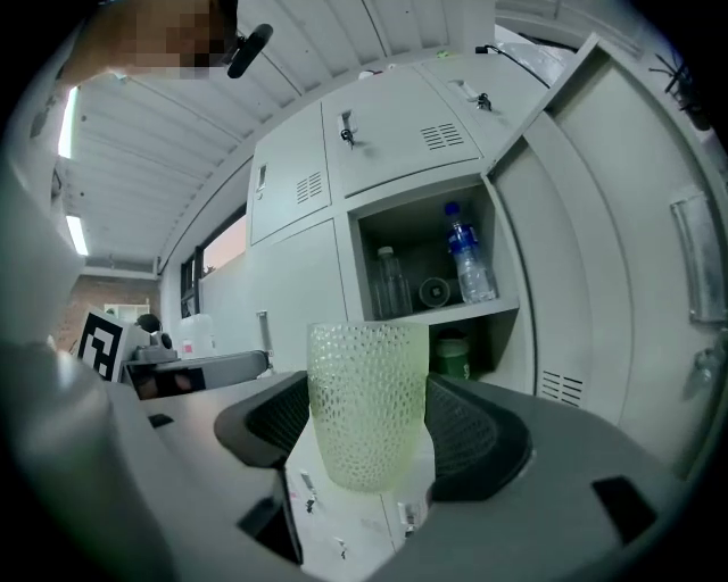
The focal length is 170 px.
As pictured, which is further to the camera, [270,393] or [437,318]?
[437,318]

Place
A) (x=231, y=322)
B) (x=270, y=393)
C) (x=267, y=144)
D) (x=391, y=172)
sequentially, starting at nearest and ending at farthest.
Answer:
(x=270, y=393) < (x=391, y=172) < (x=267, y=144) < (x=231, y=322)

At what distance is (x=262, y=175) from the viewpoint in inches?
16.29

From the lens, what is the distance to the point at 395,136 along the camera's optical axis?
0.270 meters

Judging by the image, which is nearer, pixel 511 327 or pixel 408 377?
pixel 408 377

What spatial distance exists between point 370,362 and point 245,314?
1.818 m

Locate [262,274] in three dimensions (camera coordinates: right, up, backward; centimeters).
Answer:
(-24.5, 3.4, -37.5)

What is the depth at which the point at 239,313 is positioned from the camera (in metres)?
1.498

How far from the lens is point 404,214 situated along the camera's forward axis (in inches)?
15.08

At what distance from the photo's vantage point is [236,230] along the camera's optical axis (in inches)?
66.28

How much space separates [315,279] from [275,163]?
0.387 metres

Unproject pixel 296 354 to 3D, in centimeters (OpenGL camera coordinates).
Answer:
(-13.9, -13.3, -32.4)

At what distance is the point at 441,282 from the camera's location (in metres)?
0.447

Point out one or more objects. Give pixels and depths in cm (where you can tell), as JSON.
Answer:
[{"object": "shelf", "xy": [438, 314], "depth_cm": 28.1}, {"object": "cup", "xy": [367, 404], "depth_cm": 6.8}, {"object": "water bottle", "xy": [464, 267]}]

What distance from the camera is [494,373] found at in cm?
36.4

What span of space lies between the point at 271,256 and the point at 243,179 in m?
1.710

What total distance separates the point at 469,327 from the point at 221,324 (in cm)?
236.3

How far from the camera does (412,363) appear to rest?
0.245 feet
